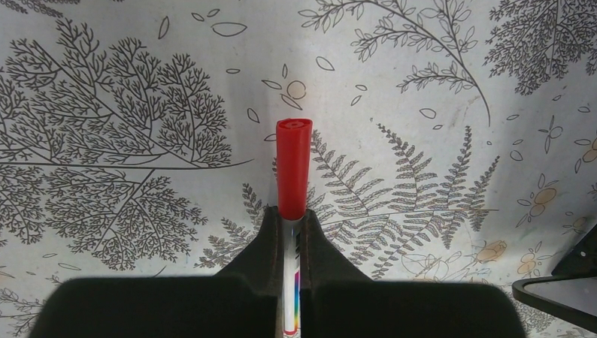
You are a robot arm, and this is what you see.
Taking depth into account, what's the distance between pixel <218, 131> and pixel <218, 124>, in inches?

0.1

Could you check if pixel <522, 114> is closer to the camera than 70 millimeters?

no

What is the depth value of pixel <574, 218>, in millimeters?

193

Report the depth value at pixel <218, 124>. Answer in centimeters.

12.5

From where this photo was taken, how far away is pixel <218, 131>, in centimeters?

12.6

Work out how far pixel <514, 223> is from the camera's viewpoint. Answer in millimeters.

185

